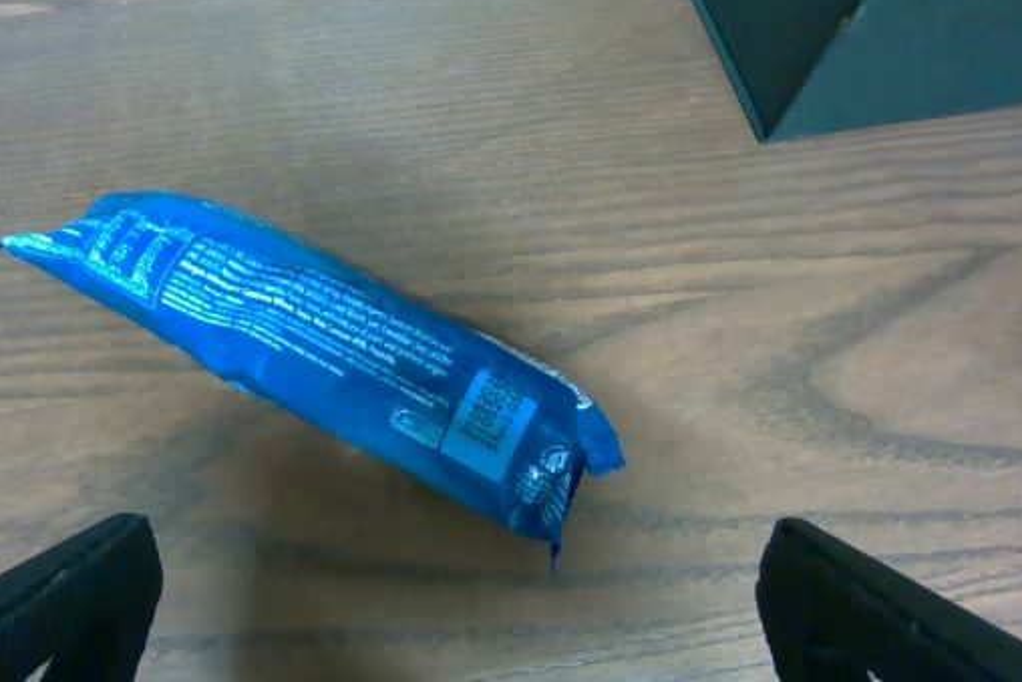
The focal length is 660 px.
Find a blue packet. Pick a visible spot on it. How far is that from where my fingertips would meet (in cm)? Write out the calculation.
Where the fingertips would meet: pixel (447, 553), depth ≈ 9.5 cm
Blue packet: pixel (308, 351), depth ≈ 17.5 cm
Forward = object depth - fingertip depth = 17.5 - 9.5 = 8.0 cm
Right of the fingertips ≈ -3.8 cm
Down from the fingertips ≈ -2.6 cm
Straight-line distance = √(forward² + right² + down²) = √(8.0² + (-3.8)² + (-2.6)²) = 9.2 cm
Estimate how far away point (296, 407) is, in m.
0.180
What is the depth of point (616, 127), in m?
0.251
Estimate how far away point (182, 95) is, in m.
0.256
